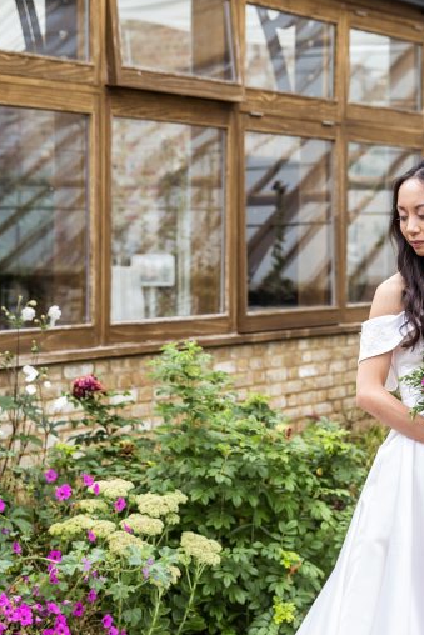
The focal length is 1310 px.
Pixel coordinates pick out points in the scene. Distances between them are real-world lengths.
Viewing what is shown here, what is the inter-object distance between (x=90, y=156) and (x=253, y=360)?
6.10 feet

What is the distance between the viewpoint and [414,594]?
3.84 meters

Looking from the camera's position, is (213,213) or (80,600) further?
(213,213)

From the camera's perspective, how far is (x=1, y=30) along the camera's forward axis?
21.2 feet

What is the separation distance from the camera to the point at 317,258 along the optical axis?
8847 millimetres

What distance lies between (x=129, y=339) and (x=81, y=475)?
181 centimetres

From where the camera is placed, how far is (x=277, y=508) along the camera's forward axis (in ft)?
17.1

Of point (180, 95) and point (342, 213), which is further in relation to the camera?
point (342, 213)

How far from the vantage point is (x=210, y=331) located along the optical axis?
785 cm

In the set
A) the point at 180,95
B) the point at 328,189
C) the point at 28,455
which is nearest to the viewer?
the point at 28,455

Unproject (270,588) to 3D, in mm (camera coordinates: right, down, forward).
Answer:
(231, 1064, 5109)

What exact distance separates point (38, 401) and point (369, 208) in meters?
3.68

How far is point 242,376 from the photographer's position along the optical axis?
809 cm

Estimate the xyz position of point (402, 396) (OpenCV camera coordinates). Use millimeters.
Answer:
(603, 252, 4113)

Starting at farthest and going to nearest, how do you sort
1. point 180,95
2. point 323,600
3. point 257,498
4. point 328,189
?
point 328,189 > point 180,95 > point 257,498 > point 323,600

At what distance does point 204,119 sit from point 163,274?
0.97 metres

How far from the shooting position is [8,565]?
4671 millimetres

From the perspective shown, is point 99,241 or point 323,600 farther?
point 99,241

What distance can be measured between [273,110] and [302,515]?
356 centimetres

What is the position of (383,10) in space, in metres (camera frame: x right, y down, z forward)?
(1.22, -2.19, 9.27)

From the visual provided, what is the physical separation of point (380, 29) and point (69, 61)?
127 inches

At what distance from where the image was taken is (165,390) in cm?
548

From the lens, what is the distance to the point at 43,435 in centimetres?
634
